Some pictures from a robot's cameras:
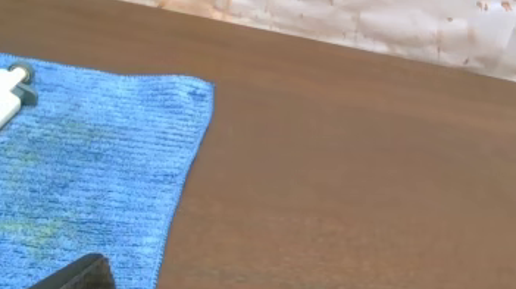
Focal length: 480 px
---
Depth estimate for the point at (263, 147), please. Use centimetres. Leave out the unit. 41
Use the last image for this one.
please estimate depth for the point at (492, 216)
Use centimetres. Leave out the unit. 37
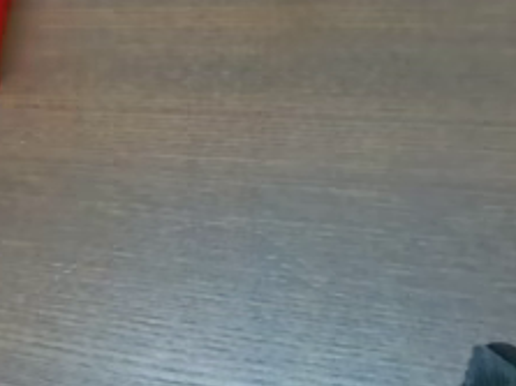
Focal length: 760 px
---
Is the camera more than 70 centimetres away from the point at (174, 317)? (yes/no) No
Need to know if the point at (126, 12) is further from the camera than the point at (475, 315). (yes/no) Yes
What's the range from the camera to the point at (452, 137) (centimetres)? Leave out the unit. 30
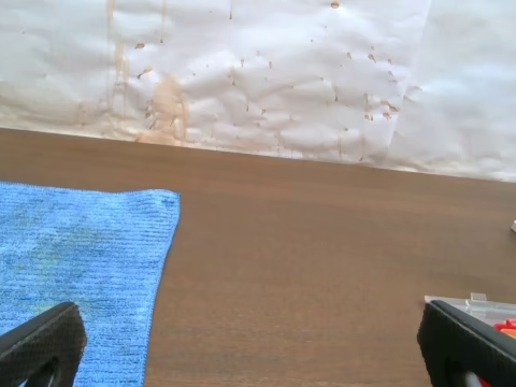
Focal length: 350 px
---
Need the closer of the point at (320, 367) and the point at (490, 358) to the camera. point at (490, 358)
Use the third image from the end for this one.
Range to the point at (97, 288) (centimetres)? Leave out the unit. 10
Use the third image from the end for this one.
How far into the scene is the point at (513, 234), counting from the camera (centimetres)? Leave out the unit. 36
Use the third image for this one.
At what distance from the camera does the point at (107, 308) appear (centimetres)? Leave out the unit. 29
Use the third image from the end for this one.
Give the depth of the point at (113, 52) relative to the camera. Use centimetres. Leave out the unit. 50
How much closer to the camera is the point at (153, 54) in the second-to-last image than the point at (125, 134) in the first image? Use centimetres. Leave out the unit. 6
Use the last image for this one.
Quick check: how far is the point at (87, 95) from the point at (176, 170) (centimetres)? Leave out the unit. 21
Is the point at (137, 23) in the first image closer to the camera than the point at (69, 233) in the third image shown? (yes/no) No
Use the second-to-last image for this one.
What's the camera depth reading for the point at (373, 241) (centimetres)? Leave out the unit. 29
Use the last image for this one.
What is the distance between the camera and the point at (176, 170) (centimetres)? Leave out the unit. 54
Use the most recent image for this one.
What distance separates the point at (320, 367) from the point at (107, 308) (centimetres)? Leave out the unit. 18
